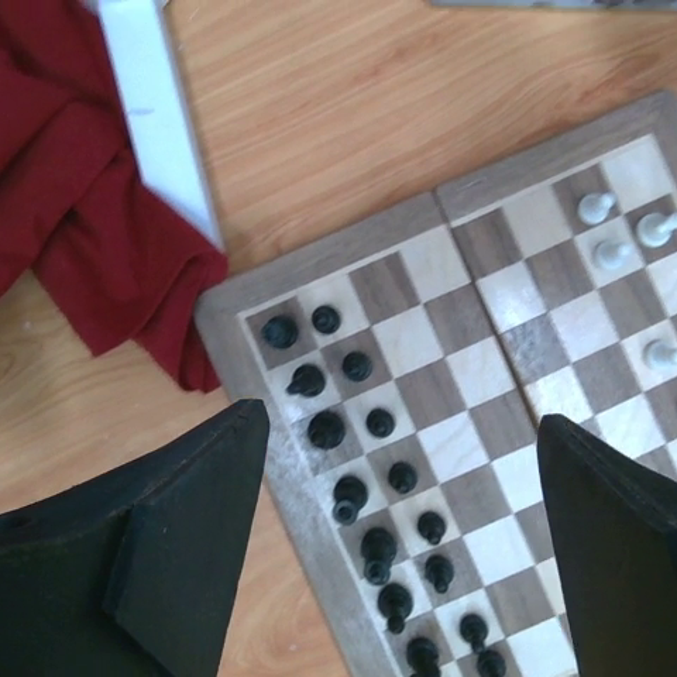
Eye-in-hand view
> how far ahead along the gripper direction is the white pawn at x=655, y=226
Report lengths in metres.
Roughly 0.167 m.
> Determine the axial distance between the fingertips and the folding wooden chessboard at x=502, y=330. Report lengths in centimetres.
Roughly 13.4 cm.
